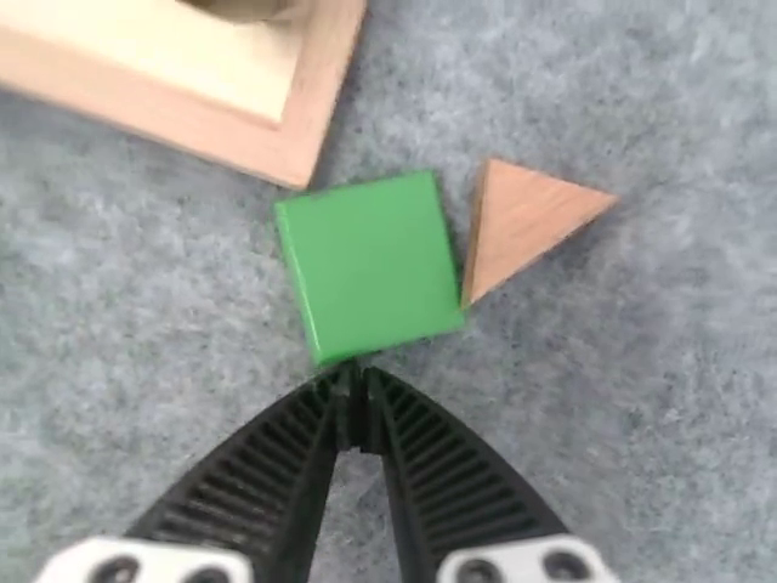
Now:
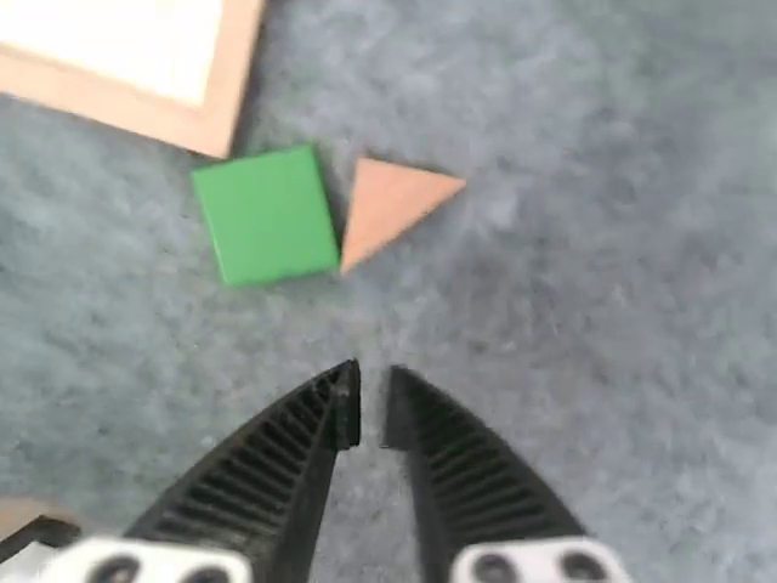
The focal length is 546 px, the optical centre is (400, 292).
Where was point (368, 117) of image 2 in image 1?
[491, 123]
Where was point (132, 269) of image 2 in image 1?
[182, 327]
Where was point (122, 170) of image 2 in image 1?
[175, 192]
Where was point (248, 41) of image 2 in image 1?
[355, 20]
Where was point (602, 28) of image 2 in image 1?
[756, 24]
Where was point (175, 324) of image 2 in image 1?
[237, 404]
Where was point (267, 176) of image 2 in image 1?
[375, 194]
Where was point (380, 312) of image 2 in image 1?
[509, 377]
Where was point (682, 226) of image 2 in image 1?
out of view
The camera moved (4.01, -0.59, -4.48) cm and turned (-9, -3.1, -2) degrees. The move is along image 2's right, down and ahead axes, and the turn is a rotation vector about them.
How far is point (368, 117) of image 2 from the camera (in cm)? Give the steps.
Same point in image 1: (491, 123)
Lens distortion: small
Without the rotation = (491, 123) rotated by (9, 3.1, 2) degrees = (537, 25)
Parallax in x = 537 - 368 = 169 px
Pixels from centre = 537 - 400 = 137 px
Depth = (focal length * move right - pixels from centre * move ahead) / parallax = (546 * 4.01 - 137 * (-4.48)) / 169 = (2189.46 - (-613.76)) / 169 = 2803.22 / 169 = 16.6 cm
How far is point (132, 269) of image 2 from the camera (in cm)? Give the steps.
Same point in image 1: (182, 327)
Lens distortion: small
Without the rotation = (182, 327) rotated by (9, 3.1, 2) degrees = (215, 234)
Parallax in x = 215 - 132 = 83 px
Pixels from centre = 215 - 400 = -185 px
Depth = (focal length * move right - pixels from centre * move ahead) / parallax = (546 * 4.01 - (-185) * (-4.48)) / 83 = (2189.46 - 828.8) / 83 = 1360.66 / 83 = 16.4 cm
